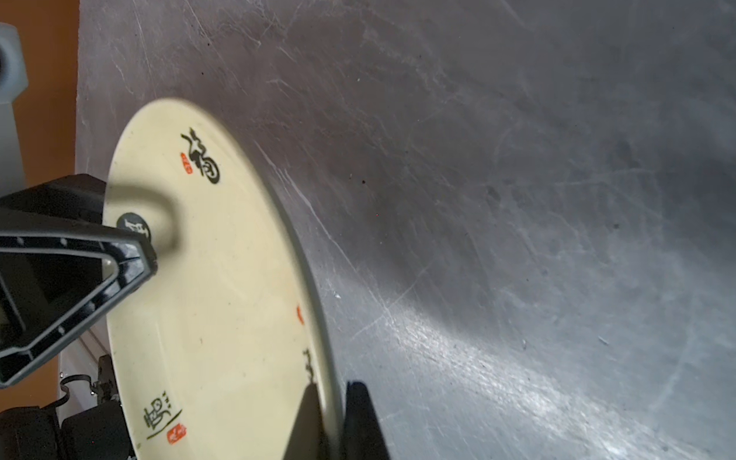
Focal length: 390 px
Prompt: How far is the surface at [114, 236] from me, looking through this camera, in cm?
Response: Around 13.8 centimeters.

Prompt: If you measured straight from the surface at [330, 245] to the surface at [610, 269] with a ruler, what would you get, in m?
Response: Around 0.144 meters.

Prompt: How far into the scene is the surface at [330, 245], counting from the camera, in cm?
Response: Around 24.7 centimeters.

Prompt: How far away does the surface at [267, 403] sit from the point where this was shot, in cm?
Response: Around 13.3 centimeters.

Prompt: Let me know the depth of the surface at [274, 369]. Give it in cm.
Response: Around 12.7 centimeters.

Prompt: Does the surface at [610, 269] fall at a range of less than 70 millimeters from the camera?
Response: No.

